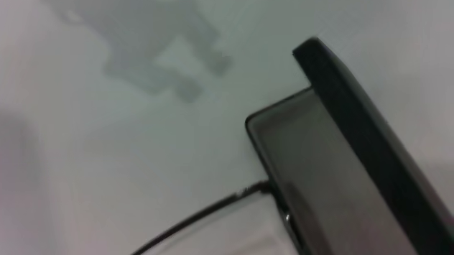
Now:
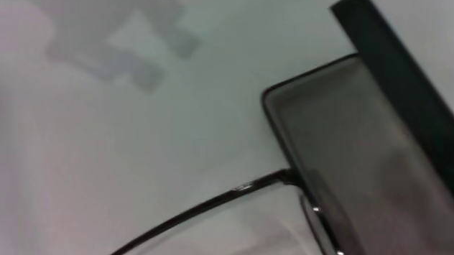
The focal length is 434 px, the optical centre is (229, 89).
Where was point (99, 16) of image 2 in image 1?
[111, 54]
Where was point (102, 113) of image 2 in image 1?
[117, 133]
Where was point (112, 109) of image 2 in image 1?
[125, 129]
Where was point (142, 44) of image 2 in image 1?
[148, 75]
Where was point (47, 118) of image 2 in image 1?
[73, 139]
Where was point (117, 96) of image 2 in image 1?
[129, 119]
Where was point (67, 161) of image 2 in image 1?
[91, 173]
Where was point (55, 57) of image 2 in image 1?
[77, 89]
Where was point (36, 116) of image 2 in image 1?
[65, 138]
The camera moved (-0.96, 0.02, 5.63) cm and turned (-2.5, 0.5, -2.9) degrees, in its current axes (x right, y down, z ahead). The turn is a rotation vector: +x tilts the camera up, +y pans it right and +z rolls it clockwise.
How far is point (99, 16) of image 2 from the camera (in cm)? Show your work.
Match in image 1: (111, 54)
Lens distortion: small
Corrected for the turn = (111, 54) rotated by (2.5, -0.5, 2.9) degrees = (109, 29)
Shift in y = 29 - 16 = 13 px
Pixels from centre = 29 - 89 = -60 px
Depth = (focal length × move down - pixels from centre × move ahead) / shift = (434 × 0.02 - (-60) × 5.63) / 13 = (8.68 - (-337.8)) / 13 = 346.48 / 13 = 26.7 cm
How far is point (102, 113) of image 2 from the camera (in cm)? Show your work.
Match in image 1: (117, 133)
Lens distortion: small
Corrected for the turn = (117, 133) rotated by (2.5, -0.5, 2.9) degrees = (112, 108)
Shift in x = 112 - 102 = 10 px
Pixels from centre = 112 - 229 = -117 px
Depth = (focal length × move right - pixels from centre × move ahead) / shift = (434 × (-0.96) - (-117) × 5.63) / 10 = (-416.64 - (-658.71)) / 10 = 242.07 / 10 = 24.2 cm
